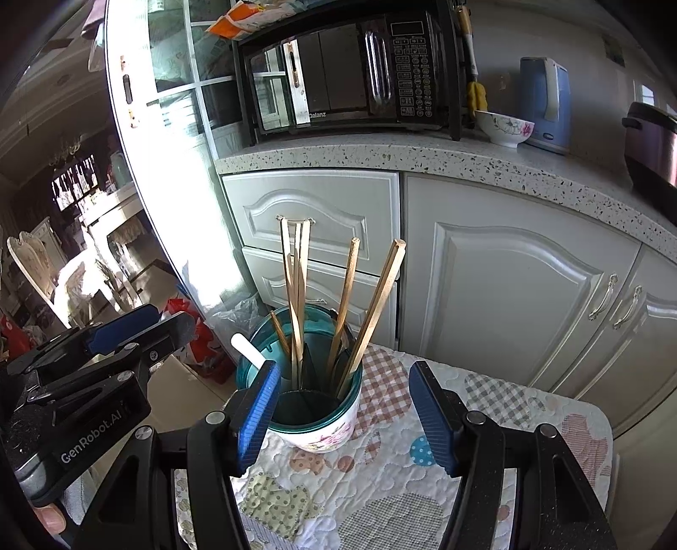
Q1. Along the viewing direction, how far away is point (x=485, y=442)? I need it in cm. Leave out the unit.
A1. 6.2

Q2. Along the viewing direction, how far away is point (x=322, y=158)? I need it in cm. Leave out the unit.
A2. 41.1

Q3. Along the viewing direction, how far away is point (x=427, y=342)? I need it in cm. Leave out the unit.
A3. 61.3

